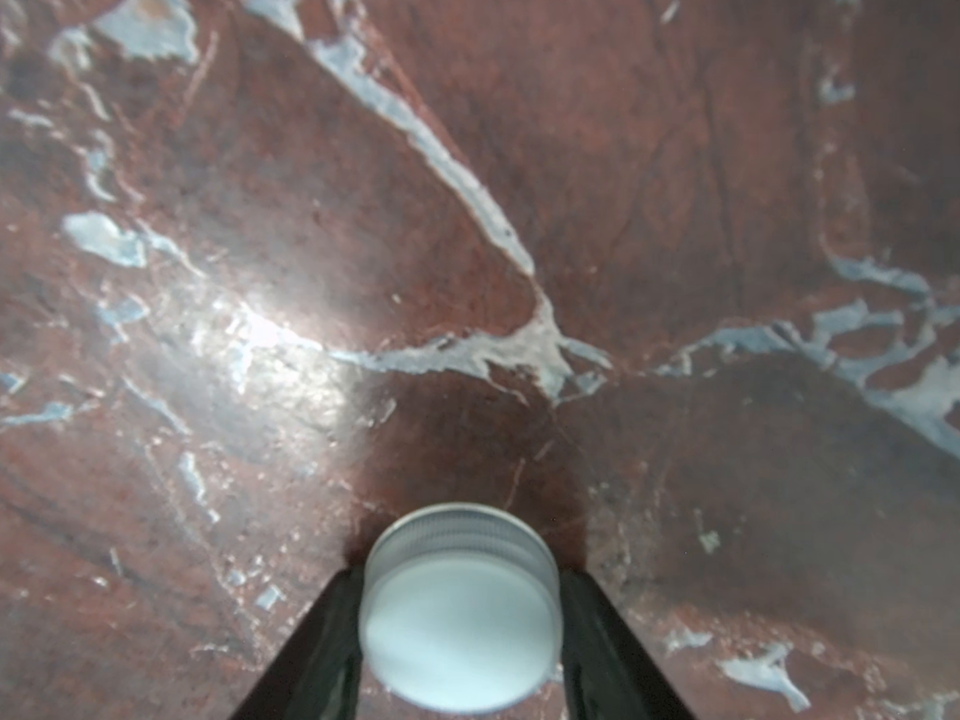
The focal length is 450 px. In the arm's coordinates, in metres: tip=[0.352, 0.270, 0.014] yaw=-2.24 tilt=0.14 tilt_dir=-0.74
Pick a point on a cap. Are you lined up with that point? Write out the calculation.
Cap: pixel (461, 630)
Going straight down, the gripper lands at: (460, 596)
Offset right in the picture ≈ -0.001 m
Offset up in the picture ≈ 0.004 m
Picture right, in the arm's axes = (cos(yaw), sin(yaw)) = (cos(-2.24), sin(-2.24)) = (-0.620, -0.784)
Picture up, in the arm's axes = (-sin(yaw), cos(yaw)) = (0.784, -0.620)
Move = offset right * picture right + offset up * picture up = -0.001 * (-0.620, -0.784) + 0.004 * (0.784, -0.620) = (0.004, -0.002) m
Target = tip + move = (0.352, 0.270) + (0.004, -0.002) = (0.356, 0.268) m
Distance to move = sqrt(0.004^2 + (-0.002)^2) = 0.004 m
Lined up (within 0.02 m)? 0.004 < 0.02, so yes
